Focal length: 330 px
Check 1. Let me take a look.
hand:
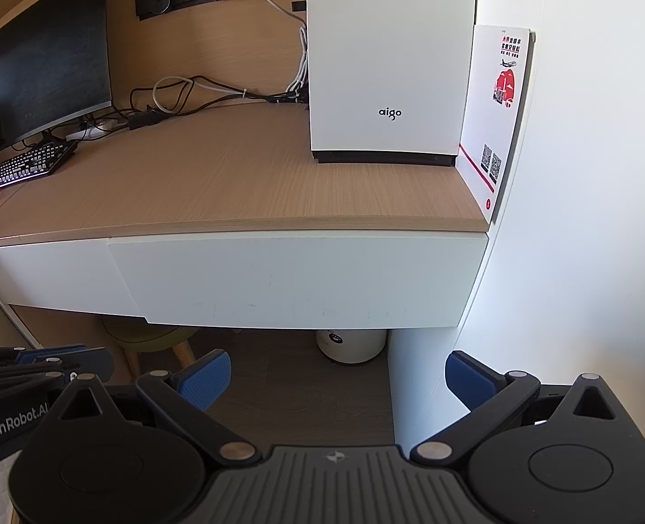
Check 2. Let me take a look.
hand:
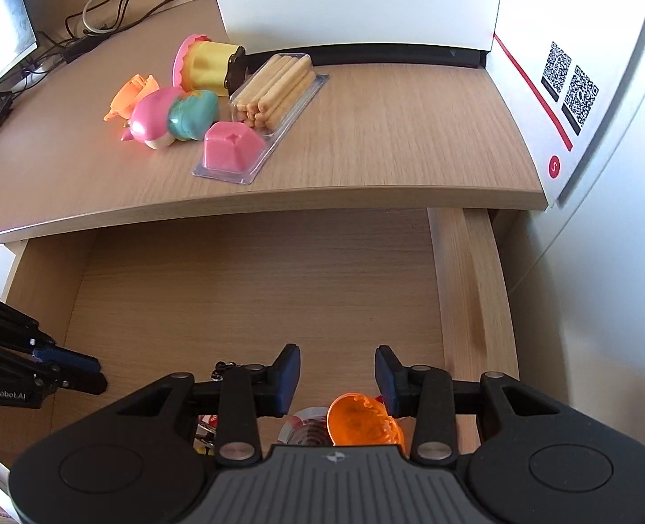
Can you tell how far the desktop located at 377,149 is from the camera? Close to 0.204 metres.
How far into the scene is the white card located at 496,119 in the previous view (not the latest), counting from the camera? Looks like 0.308 metres.
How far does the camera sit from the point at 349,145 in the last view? About 0.208 metres from the camera.
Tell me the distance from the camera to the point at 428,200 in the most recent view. 0.193 metres.
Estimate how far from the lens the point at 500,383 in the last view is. Around 0.080 metres.
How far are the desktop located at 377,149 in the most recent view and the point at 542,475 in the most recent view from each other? Straight line: 0.193 metres.
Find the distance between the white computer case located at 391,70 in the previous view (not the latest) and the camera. About 0.364 metres.
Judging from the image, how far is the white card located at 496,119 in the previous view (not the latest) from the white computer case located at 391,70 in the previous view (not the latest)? Somewhere around 0.140 metres.
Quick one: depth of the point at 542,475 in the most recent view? The depth is 0.042 metres.
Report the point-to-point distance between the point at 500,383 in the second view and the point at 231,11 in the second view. They're about 0.290 metres apart.
